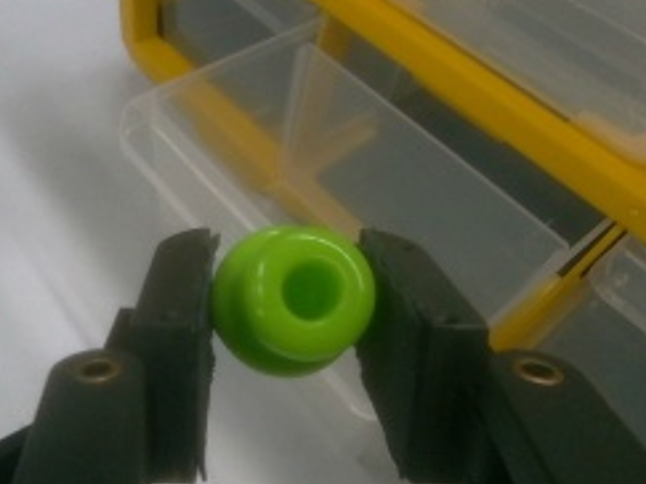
Of the two, the spot at pixel (431, 373) and the spot at pixel (599, 110), which is closest to the camera? Answer in JSON. -> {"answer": "spot at pixel (431, 373)"}
Distance of the spot at pixel (431, 373) relative to the spot at pixel (325, 174)? Report lengths in inches. Answer in JSON. -> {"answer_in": 7.1}
How much distance lies between the spot at pixel (514, 118) and the spot at pixel (285, 115), point to point? Report lengths in inches. Answer in JSON. -> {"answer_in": 3.6}
how far apart the spot at pixel (466, 70) and the spot at pixel (402, 110)
Report lengths in inches. Answer in JSON. -> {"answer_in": 1.3}
distance camera the spot at pixel (514, 118)
Report lengths in inches. Answer in JSON. -> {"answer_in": 7.2}
In this picture, how far from the camera is the spot at pixel (325, 174)? Report lengths in inches. Answer in JSON. -> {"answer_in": 9.7}
Estimate how far from the lens the spot at pixel (466, 70) is. Report lengths in inches. Answer in JSON. -> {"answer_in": 7.4}
